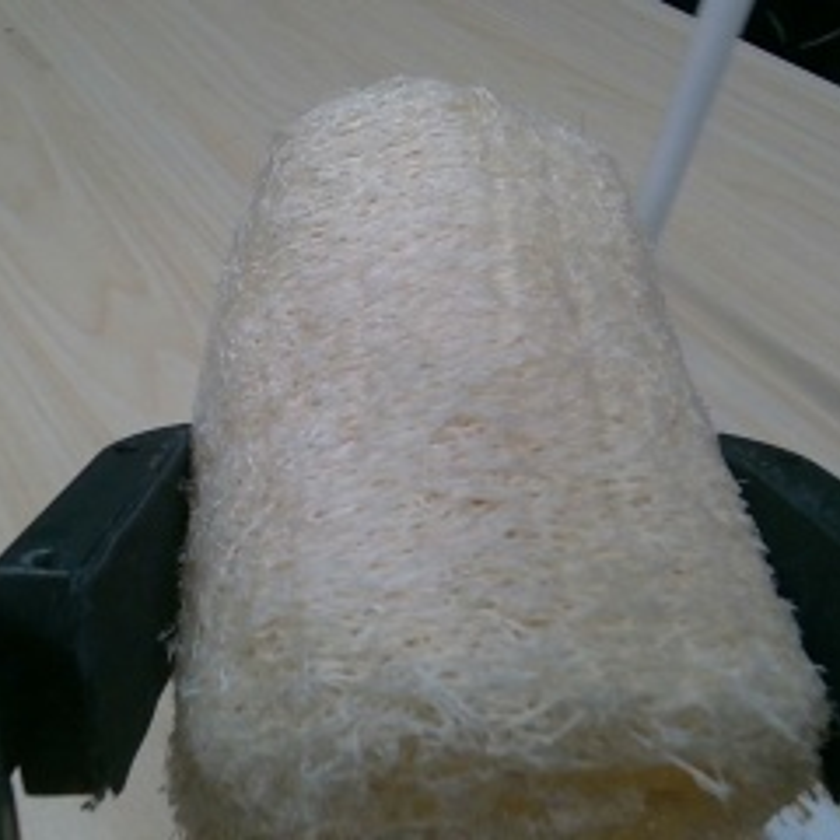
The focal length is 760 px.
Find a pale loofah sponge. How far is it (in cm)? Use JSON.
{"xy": [491, 656], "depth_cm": 5.9}
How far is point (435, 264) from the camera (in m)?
0.08
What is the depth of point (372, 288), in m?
0.08
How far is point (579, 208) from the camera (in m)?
0.10
